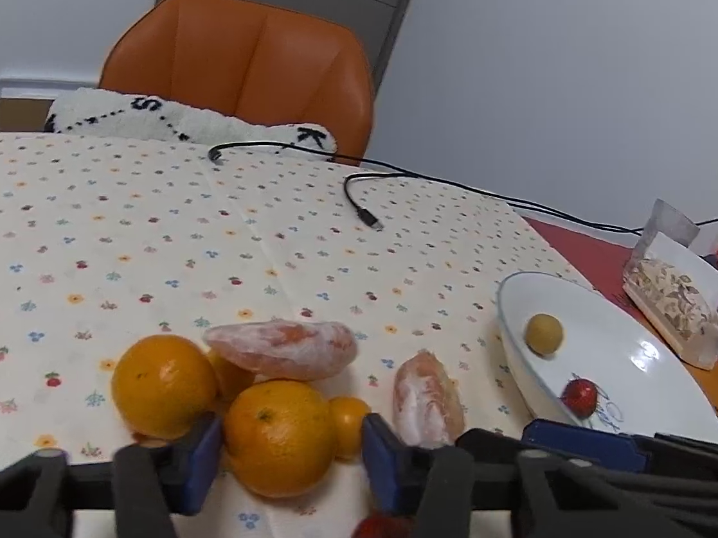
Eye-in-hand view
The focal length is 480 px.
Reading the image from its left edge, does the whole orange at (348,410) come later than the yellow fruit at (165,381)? Yes.
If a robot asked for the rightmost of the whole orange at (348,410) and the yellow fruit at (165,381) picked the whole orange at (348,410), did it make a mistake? No.
